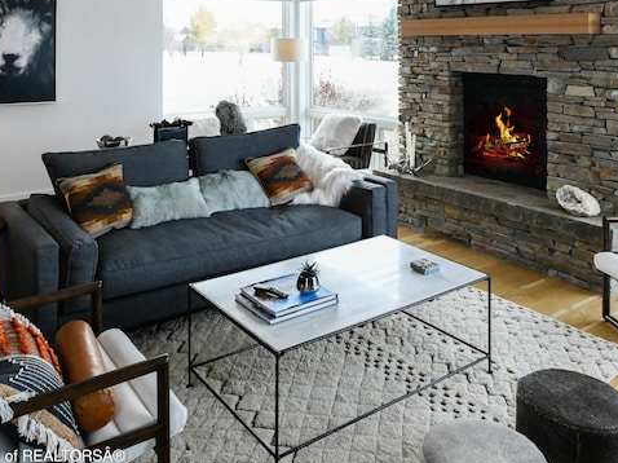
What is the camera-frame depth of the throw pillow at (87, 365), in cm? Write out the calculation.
Opposite edges: (69, 321), (101, 428)
Actual span across the view ≈ 36.4 cm
Span in pixels = √((101 - 69)² + (428 - 321)²) = 112 px
Focal length ≈ 610 px
Depth = focal length · actual span / span in pixels = 610 · 36.4 / 112 = 198.2 cm
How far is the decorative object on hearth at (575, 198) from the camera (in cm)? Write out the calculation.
Opposite edges: (555, 190), (599, 213)
Actual span across the view ≈ 32.5 cm
Span in pixels = √((599 - 555)² + (213 - 190)²) = 50 px
Depth = focal length · actual span / span in pixels = 610 · 32.5 / 50 = 396.5 cm
